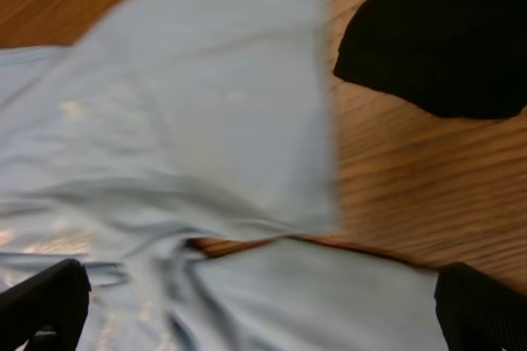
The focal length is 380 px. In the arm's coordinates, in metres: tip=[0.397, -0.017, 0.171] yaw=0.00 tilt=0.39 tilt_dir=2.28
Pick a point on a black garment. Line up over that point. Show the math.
Black garment: pixel (497, 31)
Going straight down, the gripper lands at: (329, 159)
Offset right in the picture ≈ 0.095 m
Offset up in the picture ≈ 0.081 m
Picture right, in the arm's axes = (cos(yaw), sin(yaw)) = (cos(0.00), sin(0.00)) = (1.000, 0.000)
Picture up, in the arm's axes = (-sin(yaw), cos(yaw)) = (0.000, 1.000)
Move = offset right × picture right + offset up × picture up = 0.095 × (1.000, 0.000) + 0.081 × (0.000, 1.000) = (0.095, 0.081) m
Goal = tip + move = (0.397, -0.017) + (0.095, 0.081) = (0.492, 0.064) m
Length of the move = √(0.095² + 0.081²) = 0.125 m
Lined up before moving (within 0.02 m)? 0.125 ≥ 0.02, so no
